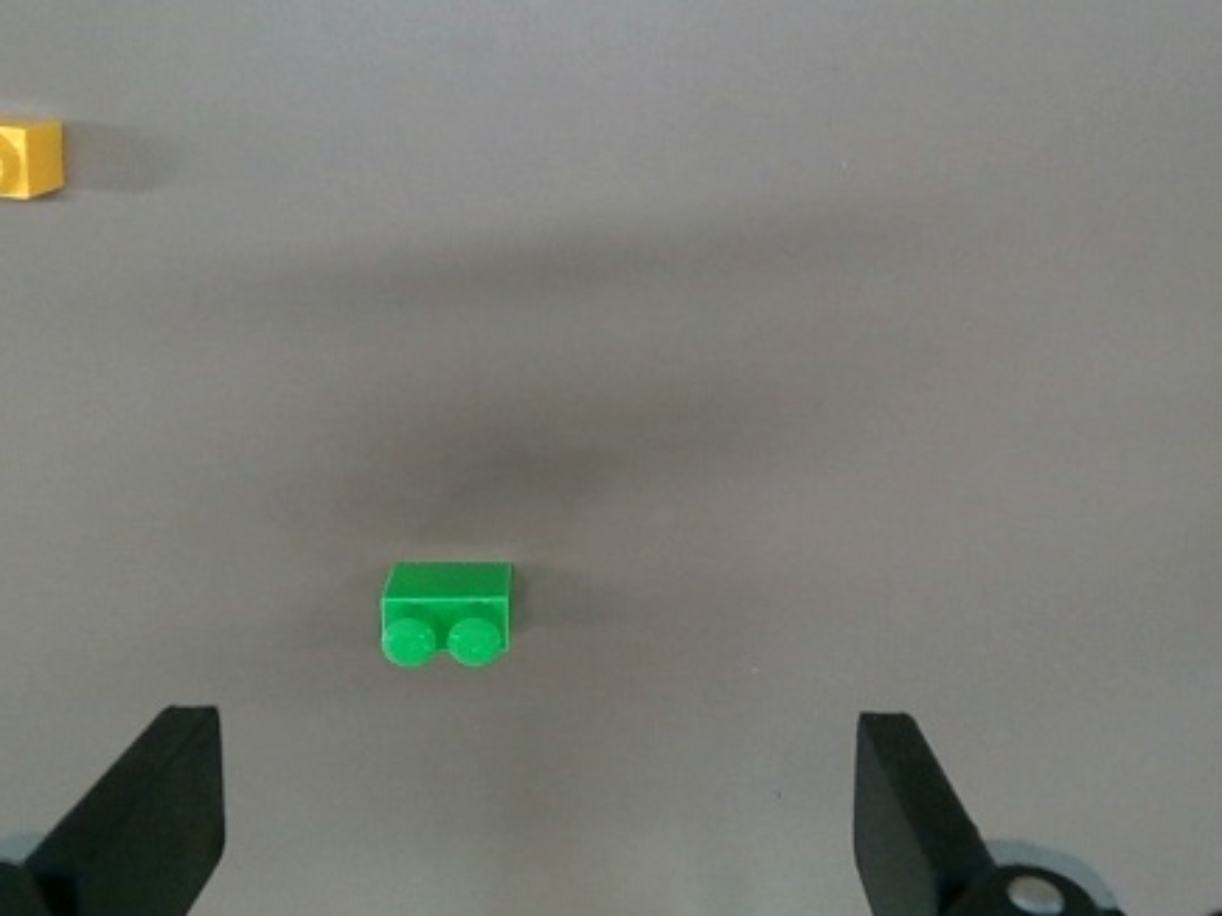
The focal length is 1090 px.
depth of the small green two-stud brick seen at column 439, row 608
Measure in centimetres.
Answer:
54.6 centimetres
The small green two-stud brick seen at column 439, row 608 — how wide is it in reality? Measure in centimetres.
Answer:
4.5 centimetres
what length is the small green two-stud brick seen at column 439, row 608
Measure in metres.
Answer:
0.063 metres
